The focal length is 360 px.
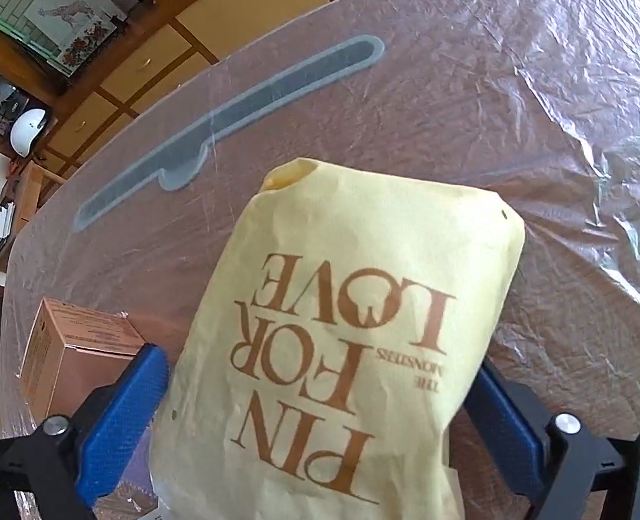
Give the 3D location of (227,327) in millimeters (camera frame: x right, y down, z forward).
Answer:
(-26, 19, 100)

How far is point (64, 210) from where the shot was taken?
10.16 inches

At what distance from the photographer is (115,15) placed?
1184mm

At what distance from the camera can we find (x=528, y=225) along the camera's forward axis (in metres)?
0.107

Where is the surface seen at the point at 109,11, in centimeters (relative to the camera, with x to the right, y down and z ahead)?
(-103.4, -121.7, 124.3)

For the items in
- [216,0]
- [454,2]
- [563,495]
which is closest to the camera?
[563,495]

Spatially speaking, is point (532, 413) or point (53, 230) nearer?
point (532, 413)

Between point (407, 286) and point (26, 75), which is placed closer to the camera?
point (407, 286)

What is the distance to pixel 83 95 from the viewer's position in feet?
3.972

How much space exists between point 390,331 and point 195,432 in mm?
65

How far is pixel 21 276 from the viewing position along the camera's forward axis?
274 millimetres

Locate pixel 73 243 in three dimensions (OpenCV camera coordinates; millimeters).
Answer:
(-187, -12, 230)

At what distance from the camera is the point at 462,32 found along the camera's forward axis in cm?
13.9

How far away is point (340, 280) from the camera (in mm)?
88

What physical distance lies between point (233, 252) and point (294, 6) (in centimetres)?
146.2

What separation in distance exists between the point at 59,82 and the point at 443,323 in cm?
212.6

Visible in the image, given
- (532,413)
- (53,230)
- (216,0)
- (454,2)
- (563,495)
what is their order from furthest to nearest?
(216,0) > (53,230) > (454,2) > (532,413) > (563,495)

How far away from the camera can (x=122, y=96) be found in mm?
1299

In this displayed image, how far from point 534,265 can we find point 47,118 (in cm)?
205.5

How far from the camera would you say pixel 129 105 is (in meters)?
1.354

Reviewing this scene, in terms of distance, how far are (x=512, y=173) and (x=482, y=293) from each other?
0.057 m

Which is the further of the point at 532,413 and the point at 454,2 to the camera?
the point at 454,2

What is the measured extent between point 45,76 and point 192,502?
2.119 meters
